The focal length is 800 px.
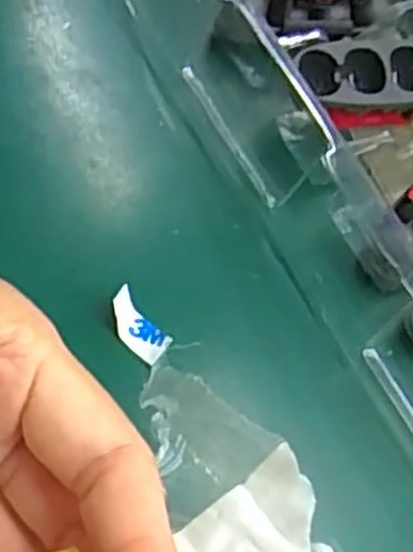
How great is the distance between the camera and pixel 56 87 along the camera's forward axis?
0.283m

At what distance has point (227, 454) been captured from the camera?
196 mm

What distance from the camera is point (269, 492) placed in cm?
19.1

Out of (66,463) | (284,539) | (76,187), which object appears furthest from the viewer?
(76,187)

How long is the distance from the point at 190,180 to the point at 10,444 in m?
0.134

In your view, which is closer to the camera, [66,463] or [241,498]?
[66,463]

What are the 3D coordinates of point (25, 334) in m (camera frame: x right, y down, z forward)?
(-0.037, 0.012, 0.161)

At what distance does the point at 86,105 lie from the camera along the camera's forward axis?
28.3cm

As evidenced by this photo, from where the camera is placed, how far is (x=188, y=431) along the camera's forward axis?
0.199m

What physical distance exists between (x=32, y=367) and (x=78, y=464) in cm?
2.2

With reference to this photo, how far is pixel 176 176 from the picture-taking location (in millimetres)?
277

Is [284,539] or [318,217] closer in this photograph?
[284,539]

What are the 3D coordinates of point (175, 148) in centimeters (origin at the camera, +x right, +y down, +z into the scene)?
(-1.1, -4.3, 28.2)

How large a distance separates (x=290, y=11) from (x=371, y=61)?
0.116ft

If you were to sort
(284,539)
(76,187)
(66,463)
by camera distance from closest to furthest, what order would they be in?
(66,463) → (284,539) → (76,187)

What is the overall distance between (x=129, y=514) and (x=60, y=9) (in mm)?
212

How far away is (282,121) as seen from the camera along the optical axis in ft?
0.965

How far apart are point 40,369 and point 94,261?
4.71 inches

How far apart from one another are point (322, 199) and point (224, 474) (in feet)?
0.391

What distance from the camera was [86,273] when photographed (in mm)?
278

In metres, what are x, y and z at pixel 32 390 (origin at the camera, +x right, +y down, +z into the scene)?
(-0.035, 0.023, 0.158)

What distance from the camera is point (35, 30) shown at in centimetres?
29.4

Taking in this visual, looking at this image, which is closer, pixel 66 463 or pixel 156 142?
pixel 66 463
